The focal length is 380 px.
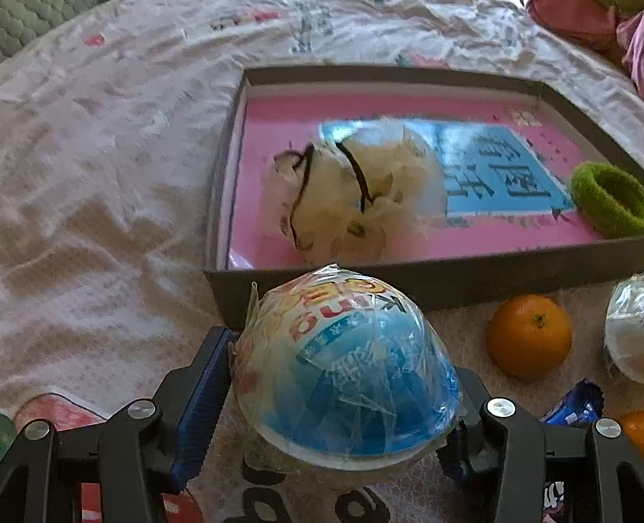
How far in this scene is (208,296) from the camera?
0.563 ft

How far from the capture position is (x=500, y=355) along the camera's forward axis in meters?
0.14

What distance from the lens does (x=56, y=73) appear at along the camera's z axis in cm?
34.2

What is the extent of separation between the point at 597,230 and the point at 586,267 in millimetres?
60

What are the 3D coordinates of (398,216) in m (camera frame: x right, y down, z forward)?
(0.035, -0.020, 0.168)

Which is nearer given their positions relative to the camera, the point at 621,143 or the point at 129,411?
the point at 129,411

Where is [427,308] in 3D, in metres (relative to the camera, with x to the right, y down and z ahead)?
(0.048, 0.022, 0.169)

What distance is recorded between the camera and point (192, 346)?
0.502ft

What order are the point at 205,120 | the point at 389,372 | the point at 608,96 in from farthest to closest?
the point at 608,96, the point at 205,120, the point at 389,372

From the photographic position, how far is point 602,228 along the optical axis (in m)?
0.20

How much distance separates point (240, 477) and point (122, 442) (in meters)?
0.06

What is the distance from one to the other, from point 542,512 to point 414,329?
0.05 metres

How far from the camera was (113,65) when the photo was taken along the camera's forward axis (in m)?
0.35

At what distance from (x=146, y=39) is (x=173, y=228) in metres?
0.37

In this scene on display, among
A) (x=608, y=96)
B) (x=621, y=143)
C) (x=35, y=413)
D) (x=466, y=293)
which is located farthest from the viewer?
(x=608, y=96)

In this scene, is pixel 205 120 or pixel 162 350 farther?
pixel 205 120

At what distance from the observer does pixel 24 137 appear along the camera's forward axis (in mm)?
248

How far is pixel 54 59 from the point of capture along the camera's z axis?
0.37 meters

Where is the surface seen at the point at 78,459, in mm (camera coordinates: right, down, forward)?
(-51, 43, 60)

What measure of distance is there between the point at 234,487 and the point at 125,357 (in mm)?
75

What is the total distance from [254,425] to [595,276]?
19.7 centimetres

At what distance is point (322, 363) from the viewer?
0.07 metres

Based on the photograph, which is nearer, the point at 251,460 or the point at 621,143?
the point at 251,460
